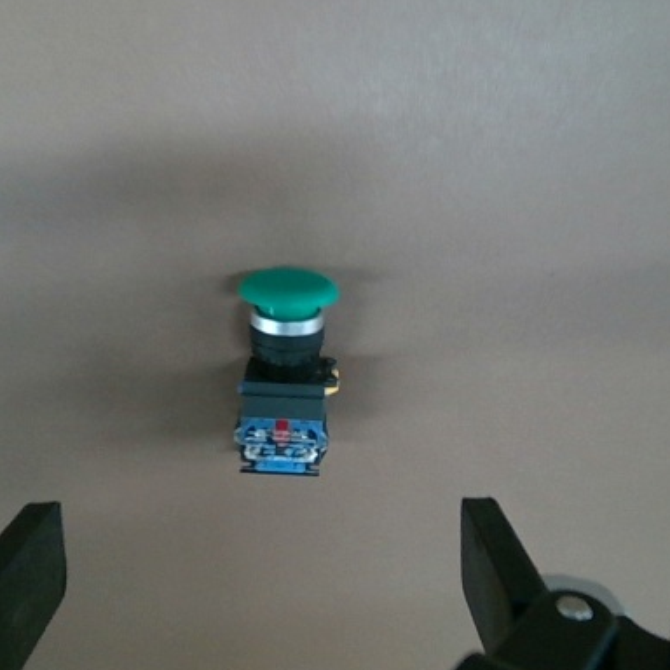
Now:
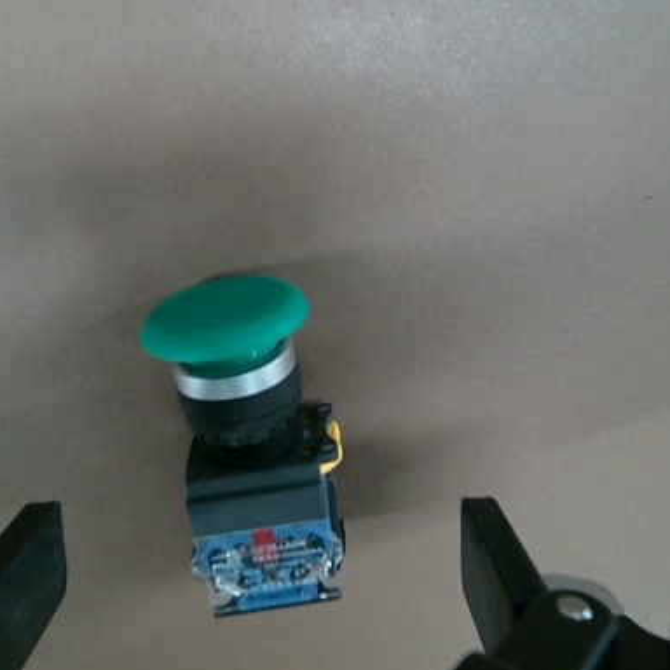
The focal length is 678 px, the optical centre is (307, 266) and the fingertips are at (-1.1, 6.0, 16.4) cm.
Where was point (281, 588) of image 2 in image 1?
[284, 461]
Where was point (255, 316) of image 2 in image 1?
[307, 290]
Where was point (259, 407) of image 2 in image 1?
[298, 344]
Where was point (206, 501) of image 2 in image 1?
[253, 395]
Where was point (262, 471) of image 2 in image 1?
[290, 384]
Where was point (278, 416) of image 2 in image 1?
[307, 353]
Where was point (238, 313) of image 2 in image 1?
[297, 286]
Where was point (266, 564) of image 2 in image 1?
[279, 443]
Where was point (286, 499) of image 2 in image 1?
[301, 404]
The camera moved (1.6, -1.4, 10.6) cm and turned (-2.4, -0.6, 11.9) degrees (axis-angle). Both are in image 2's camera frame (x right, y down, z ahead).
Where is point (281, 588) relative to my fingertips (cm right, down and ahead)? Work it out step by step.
In image 1: (284, 461)
Lens distortion: small
With the camera's turn undone = (284, 461) rotated by (2.4, 0.6, -11.9) degrees = (329, 431)
Disparity in y = 431 − 588 = -157 px
Pixels from centre = 431 − 266 = 165 px
Depth = (focal length × move down − pixels from centre × move ahead) / disparity = (678 × (-1.4) − 165 × 10.6) / (-157) = (-949.2 − 1749) / (-157) = -2698.2 / (-157) = 17.2 cm
Right of the camera = (x − centre x) × depth / focal length = (281 − 307) × 17.2 / 678 = -0.7 cm
Down from the camera = (y − centre y) × depth / focal length = (588 − 266) × 17.2 / 678 = 8.2 cm
From the fingertips = (right, down, depth) − fingertips = (-0.7, 8.2, 17.2) − (-1.1, 6.0, 16.4) = (0.4, 2.2, 0.8) cm
Between the fingers? no
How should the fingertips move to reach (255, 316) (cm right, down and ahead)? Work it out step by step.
In image 1: (307, 290)
Lens distortion: small
With the camera's turn undone = (307, 290) rotated by (2.4, 0.6, -11.9) degrees = (316, 261)
Disparity in x = 316 − 255 = 61 px
Pixels from centre = 316 − 307 = 9 px
Depth = (focal length × move right − pixels from centre × move ahead) / disparity = (678 × 1.6 − 9 × 10.6) / 61 = (1084.8 − 95.4) / 61 = 989.4 / 61 = 16.2 cm
Right of the camera = (x − centre x) × depth / focal length = (255 − 307) × 16.2 / 678 = -1.2 cm
Down from the camera = (y − centre y) × depth / focal length = (316 − 266) × 16.2 / 678 = 1.2 cm
From the fingertips = (right, down, depth) − fingertips = (-1.2, 1.2, 16.2) − (-1.1, 6.0, 16.4) = (-0.1, -4.8, -0.2) cm
Between the fingers? no
